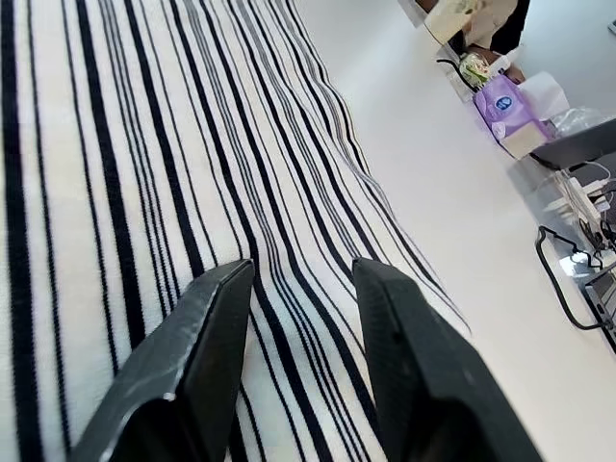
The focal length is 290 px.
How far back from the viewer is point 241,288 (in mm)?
90

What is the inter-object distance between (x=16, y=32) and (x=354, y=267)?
0.457 feet

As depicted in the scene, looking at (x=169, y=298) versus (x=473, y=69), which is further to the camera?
(x=473, y=69)

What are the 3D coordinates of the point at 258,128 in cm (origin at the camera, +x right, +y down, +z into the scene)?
(-2.4, -6.1, 14.9)

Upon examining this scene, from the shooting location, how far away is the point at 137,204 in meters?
0.094

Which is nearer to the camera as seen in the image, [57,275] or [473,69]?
[57,275]

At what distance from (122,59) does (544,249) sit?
44.0cm

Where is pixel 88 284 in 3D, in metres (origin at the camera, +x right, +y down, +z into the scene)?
(-0.057, 0.009, 0.076)

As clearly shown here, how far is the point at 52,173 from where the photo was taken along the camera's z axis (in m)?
0.082

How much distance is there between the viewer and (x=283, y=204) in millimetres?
135

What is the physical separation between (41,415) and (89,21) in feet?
0.458

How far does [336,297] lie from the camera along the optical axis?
0.402 ft

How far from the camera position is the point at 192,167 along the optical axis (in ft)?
0.370

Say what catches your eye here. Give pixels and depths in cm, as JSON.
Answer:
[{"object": "purple tissue pack", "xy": [509, 108], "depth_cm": 51.8}]

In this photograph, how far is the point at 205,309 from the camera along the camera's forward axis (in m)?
0.070

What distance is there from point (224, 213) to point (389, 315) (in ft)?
0.241

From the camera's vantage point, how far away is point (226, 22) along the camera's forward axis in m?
0.176

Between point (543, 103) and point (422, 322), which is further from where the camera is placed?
point (543, 103)
